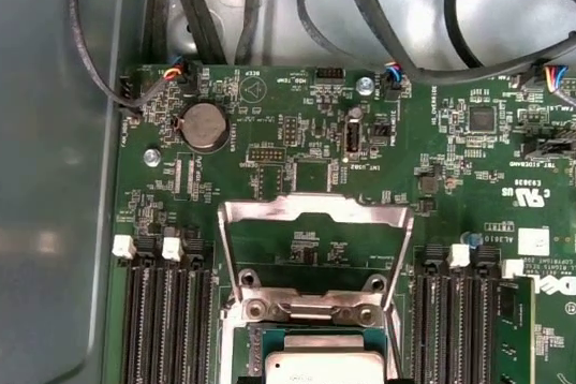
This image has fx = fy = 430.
Question: Give me the width of the white sticker seen at (533, 240), please.
Answer: 0.5 inches

Question: Can you tell how far the white sticker seen at (533, 240) is from the camera?
Answer: 7.1 inches

Question: Depth of the green board from the viewer?
Answer: 7.3 inches

